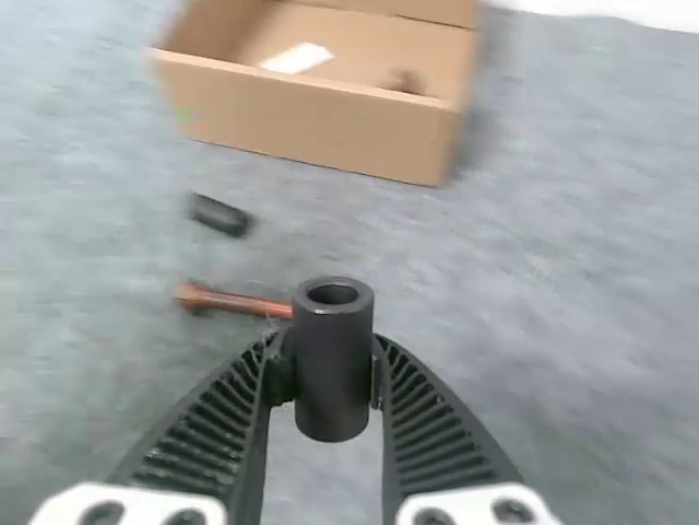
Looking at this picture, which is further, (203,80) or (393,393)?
(203,80)

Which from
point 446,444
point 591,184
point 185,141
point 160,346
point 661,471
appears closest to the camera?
point 446,444

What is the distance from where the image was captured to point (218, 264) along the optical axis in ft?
0.979

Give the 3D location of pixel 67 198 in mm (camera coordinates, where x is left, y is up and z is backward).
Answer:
(194, 43, -328)

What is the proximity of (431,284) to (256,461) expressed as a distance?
0.207 metres

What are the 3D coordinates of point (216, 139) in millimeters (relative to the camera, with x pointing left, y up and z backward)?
(101, 87, -349)

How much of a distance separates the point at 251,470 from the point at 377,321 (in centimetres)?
19.0

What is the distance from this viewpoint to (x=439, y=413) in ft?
0.323

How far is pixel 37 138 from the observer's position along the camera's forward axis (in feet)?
1.180

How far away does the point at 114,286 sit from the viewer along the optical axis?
0.292 m

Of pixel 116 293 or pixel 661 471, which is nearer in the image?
pixel 661 471

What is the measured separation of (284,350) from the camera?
0.406ft

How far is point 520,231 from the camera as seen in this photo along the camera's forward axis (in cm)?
30.7

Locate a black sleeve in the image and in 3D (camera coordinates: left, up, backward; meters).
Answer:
(330, 329), at (0.007, -0.015, -0.111)

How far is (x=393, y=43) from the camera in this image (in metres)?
0.414

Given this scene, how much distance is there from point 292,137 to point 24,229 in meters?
0.180

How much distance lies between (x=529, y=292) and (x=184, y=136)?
262mm

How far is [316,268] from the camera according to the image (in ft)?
0.967
